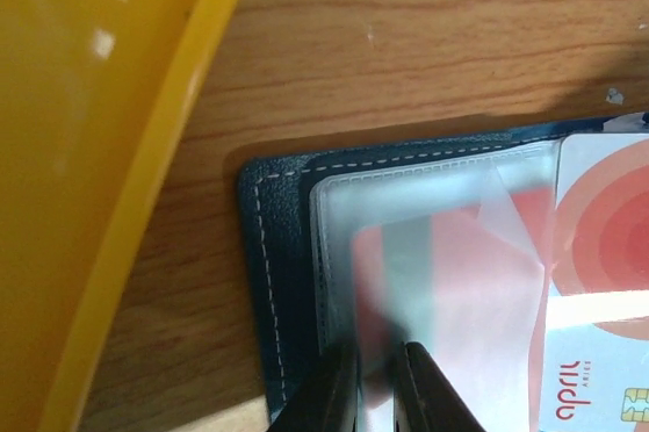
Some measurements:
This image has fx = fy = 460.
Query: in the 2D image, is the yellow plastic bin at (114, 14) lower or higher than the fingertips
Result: higher
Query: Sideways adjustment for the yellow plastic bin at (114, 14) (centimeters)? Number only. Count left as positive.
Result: 3.9
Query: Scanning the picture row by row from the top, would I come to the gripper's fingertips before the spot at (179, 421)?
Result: yes
